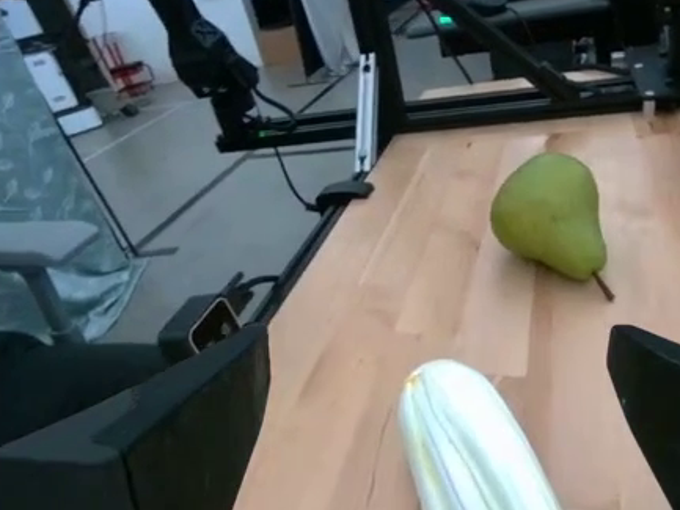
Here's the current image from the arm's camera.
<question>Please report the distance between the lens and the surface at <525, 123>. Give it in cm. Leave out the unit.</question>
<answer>59.3</answer>
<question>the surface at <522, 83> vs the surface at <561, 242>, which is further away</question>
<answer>surface at <522, 83></answer>
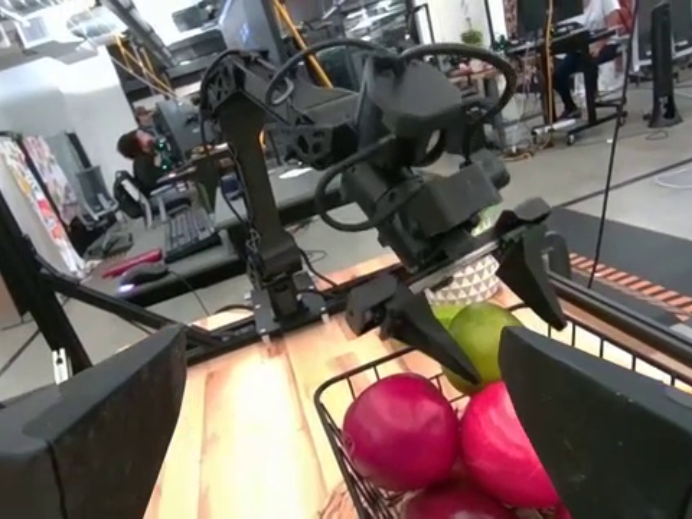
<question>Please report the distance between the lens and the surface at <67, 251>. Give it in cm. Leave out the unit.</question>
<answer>469.4</answer>
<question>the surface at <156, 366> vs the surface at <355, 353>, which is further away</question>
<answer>surface at <355, 353></answer>
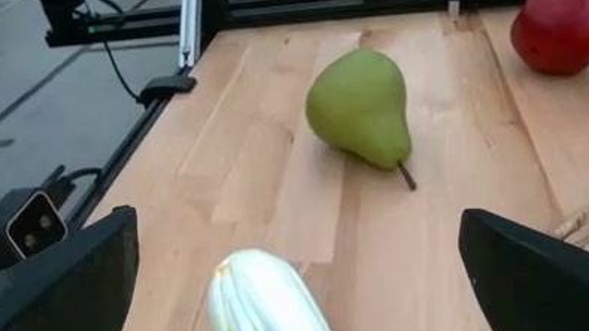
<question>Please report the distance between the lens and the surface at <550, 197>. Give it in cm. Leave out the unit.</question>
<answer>32.6</answer>
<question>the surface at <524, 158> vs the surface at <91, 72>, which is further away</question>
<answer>surface at <91, 72></answer>
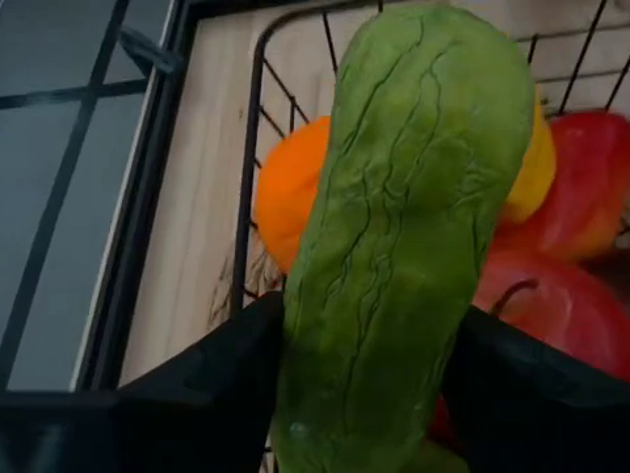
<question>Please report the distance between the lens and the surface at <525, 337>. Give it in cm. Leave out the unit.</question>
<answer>7.7</answer>
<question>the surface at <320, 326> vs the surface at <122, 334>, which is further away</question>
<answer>surface at <122, 334></answer>
